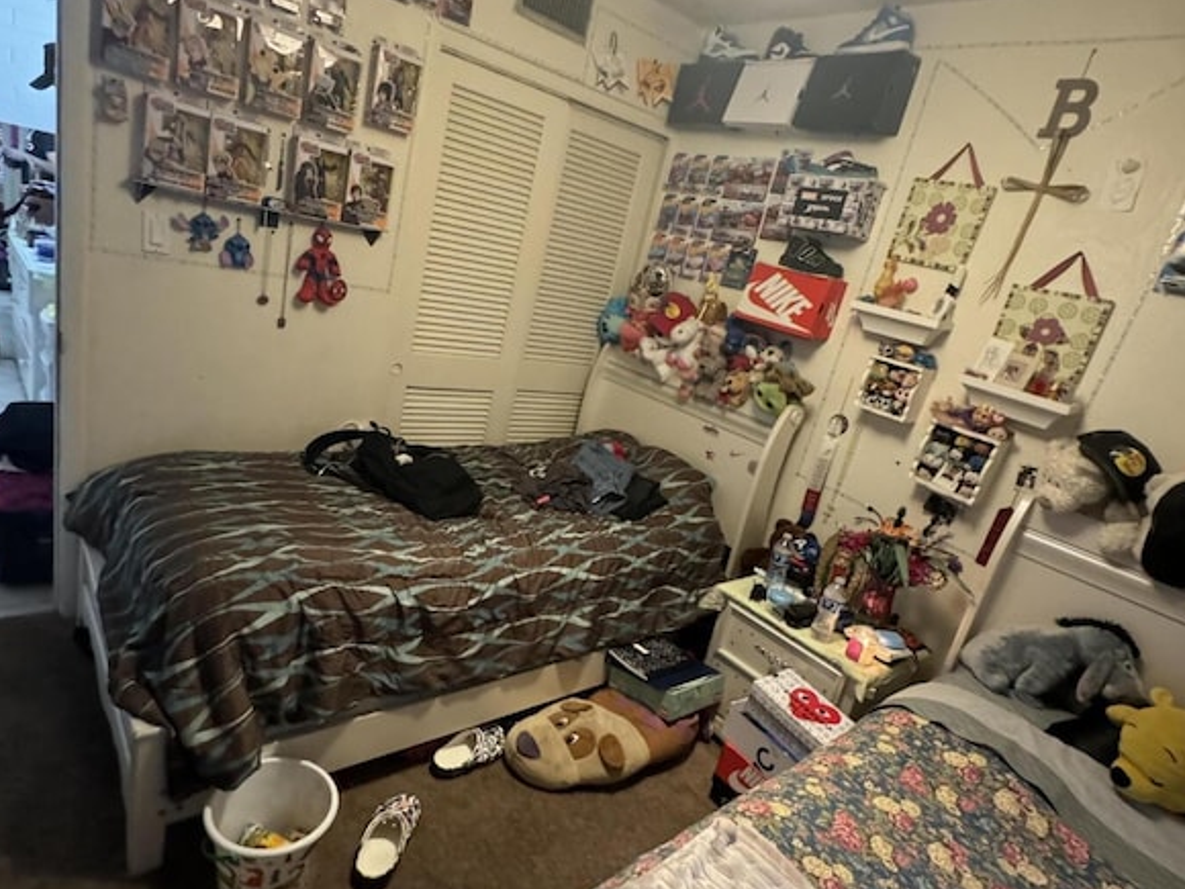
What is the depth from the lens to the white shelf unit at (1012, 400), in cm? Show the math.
Edges: (960, 386), (1077, 418)
Actual size across the view ≈ 37.2 cm
Size in pixels = √((1077 - 960)² + (418 - 386)²) = 121 px
Focal length ≈ 680 px
Depth = focal length × actual size / size in pixels = 680 × 37.2 / 121 = 209.1 cm
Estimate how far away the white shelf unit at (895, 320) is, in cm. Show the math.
Edges: (851, 312), (948, 331)
Actual size across the view ≈ 34.1 cm
Size in pixels = √((948 - 851)² + (331 - 312)²) = 99 px
Depth = focal length × actual size / size in pixels = 680 × 34.1 / 99 = 234.2 cm
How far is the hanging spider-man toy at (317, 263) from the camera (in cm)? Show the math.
Edges: (323, 225), (323, 311)
Actual size across the view ≈ 30.4 cm
Size in pixels = 311 - 225 = 86 px
Depth = focal length × actual size / size in pixels = 680 × 30.4 / 86 = 240.4 cm
